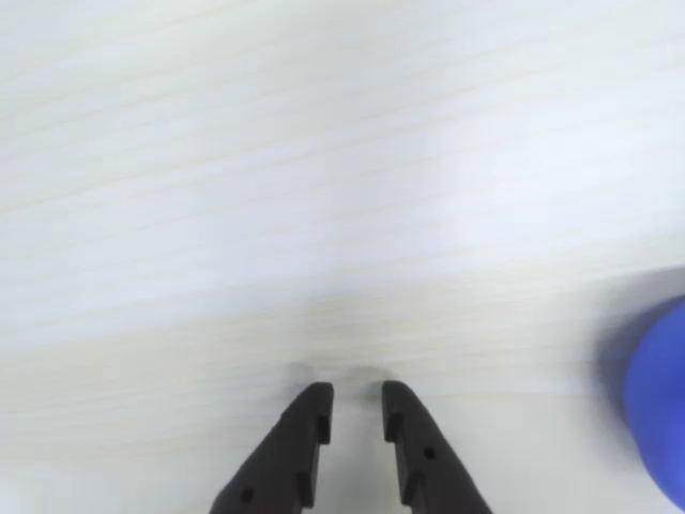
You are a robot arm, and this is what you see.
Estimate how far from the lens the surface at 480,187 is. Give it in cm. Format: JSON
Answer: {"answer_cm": 11.8}
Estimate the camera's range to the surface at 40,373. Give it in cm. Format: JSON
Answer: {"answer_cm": 14.4}
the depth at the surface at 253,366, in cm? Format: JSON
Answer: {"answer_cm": 13.2}
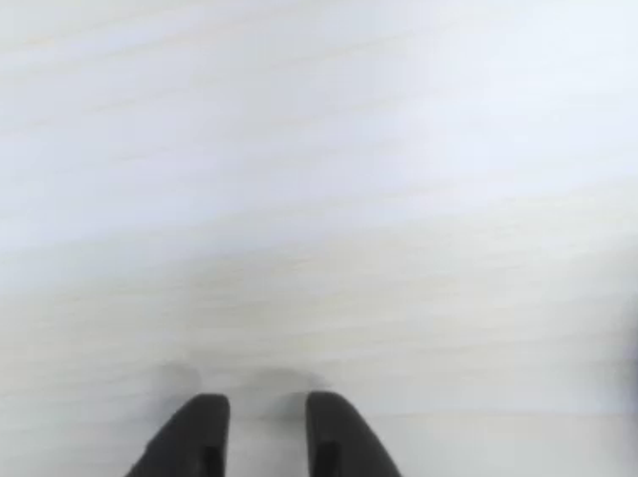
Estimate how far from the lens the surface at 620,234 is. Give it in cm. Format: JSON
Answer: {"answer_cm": 12.9}
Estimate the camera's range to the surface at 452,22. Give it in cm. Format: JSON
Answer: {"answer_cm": 12.5}
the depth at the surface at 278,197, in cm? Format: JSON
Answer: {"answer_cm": 12.4}
